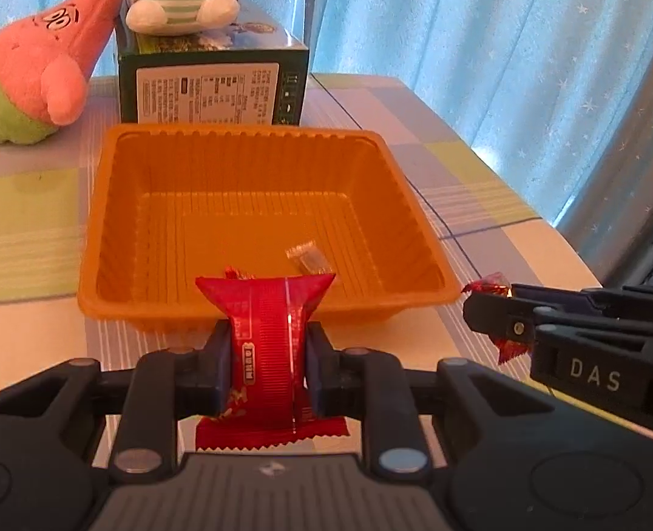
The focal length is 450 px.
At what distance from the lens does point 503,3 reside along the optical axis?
0.706m

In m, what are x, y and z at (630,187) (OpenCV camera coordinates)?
(0.902, -0.200, 1.101)

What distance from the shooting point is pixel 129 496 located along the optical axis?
5.1cm

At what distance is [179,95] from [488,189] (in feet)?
1.323

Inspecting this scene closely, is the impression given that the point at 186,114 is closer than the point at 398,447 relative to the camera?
No

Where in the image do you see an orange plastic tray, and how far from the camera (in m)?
(394, 187), 0.420 m

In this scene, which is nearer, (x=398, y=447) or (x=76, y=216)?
(x=398, y=447)

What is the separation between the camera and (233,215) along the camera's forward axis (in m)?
0.433

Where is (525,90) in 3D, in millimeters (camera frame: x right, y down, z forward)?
(458, -376, 892)

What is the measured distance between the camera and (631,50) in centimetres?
75.7

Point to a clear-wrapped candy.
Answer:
[309, 258]

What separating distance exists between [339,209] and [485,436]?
0.412 metres

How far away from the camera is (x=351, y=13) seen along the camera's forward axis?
0.753 meters

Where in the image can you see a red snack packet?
(265, 348)

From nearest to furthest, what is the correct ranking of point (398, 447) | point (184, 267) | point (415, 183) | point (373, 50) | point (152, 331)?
point (398, 447), point (152, 331), point (184, 267), point (415, 183), point (373, 50)

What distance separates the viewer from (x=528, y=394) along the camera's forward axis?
0.083 m

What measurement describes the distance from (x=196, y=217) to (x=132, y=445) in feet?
1.234

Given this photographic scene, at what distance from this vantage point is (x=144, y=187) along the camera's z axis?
41.5 cm

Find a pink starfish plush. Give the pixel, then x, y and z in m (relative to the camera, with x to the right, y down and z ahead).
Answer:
[40, 62], at (-0.312, -0.220, 0.390)

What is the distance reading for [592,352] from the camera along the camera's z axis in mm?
126

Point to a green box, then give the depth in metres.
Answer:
(216, 81), 0.438 metres

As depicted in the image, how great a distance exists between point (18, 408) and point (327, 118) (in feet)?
1.961
